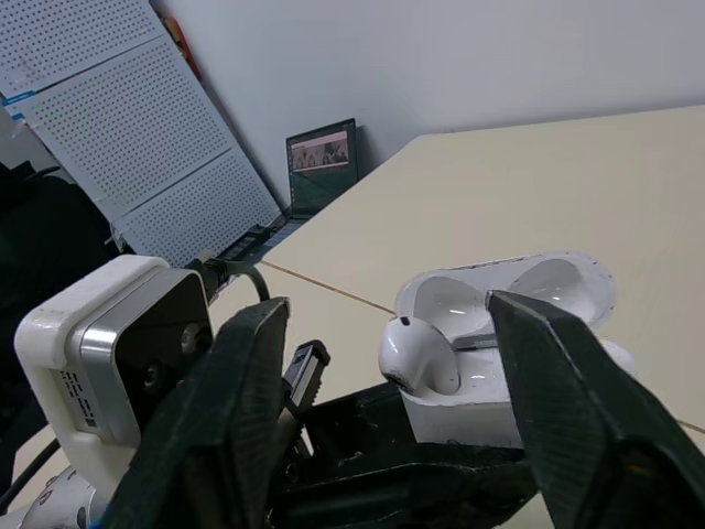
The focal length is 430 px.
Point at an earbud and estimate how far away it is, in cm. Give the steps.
Pixel: (416, 357)
Edge pixels: (419, 320), (419, 388)
Apparent size = 388 - 320 = 68 px
Real size ~ 1.6 cm
Distance = focal length * real size / apparent size = 430 * 1.6 / 68 = 10.1 cm
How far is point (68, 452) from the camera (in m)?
0.12
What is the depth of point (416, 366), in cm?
10.0
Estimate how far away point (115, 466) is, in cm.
12.4
